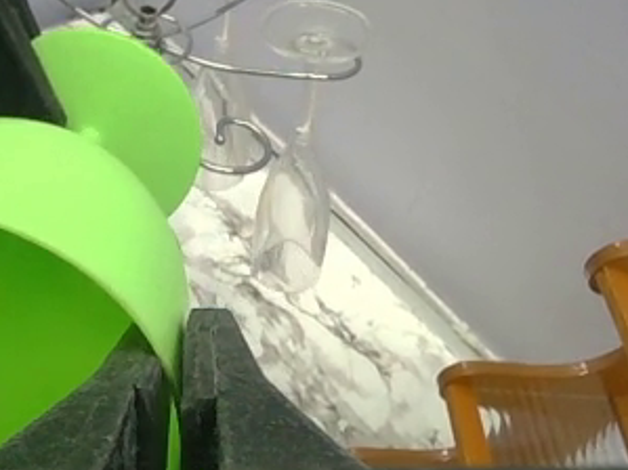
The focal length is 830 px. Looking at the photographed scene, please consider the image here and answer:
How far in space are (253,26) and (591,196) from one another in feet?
1.33

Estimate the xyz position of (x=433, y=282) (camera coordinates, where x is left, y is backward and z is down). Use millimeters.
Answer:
(-119, -860, 48)

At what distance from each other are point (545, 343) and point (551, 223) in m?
0.12

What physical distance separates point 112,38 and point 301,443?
0.20 metres

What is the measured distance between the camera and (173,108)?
0.876ft

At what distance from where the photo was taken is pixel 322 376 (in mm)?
749

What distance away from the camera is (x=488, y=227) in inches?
30.74

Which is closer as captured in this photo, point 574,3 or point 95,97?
point 95,97

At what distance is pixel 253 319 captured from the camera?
771 mm

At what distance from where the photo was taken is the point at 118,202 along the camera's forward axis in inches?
5.99

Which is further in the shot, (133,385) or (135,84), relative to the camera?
(135,84)

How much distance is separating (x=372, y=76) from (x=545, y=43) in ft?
0.62

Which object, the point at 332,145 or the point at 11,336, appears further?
the point at 332,145

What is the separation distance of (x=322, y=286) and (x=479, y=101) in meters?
0.23

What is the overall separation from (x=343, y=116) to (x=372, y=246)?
0.14 meters

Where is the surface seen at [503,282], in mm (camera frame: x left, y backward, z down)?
(-174, -795, 44)

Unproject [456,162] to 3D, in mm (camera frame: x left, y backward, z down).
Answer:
(-129, -775, -66)

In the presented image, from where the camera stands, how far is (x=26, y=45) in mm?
250

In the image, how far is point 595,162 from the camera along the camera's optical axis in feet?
2.21

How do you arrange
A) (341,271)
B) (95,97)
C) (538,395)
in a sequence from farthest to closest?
(341,271), (538,395), (95,97)

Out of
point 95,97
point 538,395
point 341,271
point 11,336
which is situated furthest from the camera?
point 341,271

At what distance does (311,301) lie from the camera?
0.80 metres

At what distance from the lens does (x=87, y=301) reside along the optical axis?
180mm
